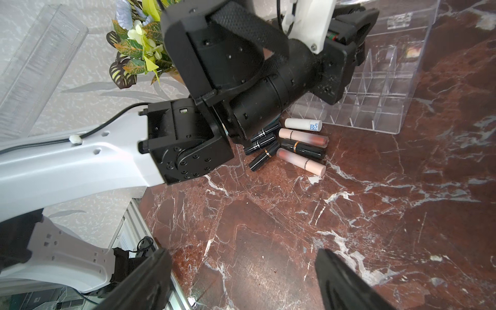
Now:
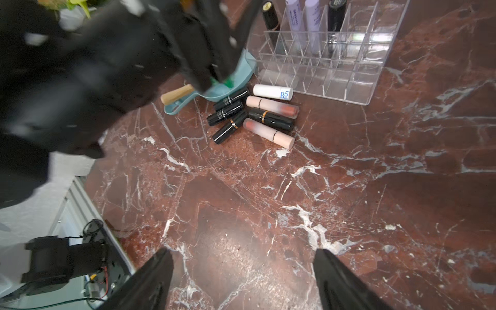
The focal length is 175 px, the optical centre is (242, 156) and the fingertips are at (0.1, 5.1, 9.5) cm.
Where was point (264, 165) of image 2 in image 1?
[298, 190]
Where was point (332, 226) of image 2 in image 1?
[370, 253]
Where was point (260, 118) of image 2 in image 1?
[291, 148]
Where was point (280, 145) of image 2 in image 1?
[312, 172]
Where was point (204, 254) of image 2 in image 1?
[242, 275]
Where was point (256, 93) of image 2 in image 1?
[287, 126]
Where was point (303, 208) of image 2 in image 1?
[338, 233]
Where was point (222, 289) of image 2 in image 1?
out of view
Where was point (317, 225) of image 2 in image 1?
[354, 252]
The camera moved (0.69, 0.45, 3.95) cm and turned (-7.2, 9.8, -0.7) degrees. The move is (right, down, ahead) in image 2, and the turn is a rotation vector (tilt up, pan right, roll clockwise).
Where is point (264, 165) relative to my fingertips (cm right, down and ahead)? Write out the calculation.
Same point in image 1: (298, 190)
Lens distortion: small
With the camera's turn undone = (298, 190) rotated by (7.2, -9.8, 0.7) degrees = (266, 167)
Shift in x = 266 - 264 = 2 px, too small to triangulate
Depth by eye ≈ 29.0 cm
Right of the camera ≈ 3.8 cm
Down from the camera ≈ 1.4 cm
From the fingertips = (right, down, depth) - fingertips = (3.8, 1.4, 29.0) - (0.1, 5.1, 9.5) = (3.7, -3.7, 19.5) cm
Between the fingers? no
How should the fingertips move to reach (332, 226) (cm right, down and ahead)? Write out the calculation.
Same point in image 1: (370, 253)
Lens distortion: small
With the camera's turn undone = (370, 253) rotated by (7.2, -9.8, 0.7) degrees = (323, 220)
Shift in x = 323 - 332 = -9 px, too small to triangulate
Depth by eye ≈ 23.0 cm
Right of the camera ≈ 11.9 cm
Down from the camera ≈ 8.6 cm
From the fingertips = (right, down, depth) - fingertips = (11.9, 8.6, 23.0) - (0.1, 5.1, 9.5) = (11.8, 3.5, 13.5) cm
Between the fingers? no
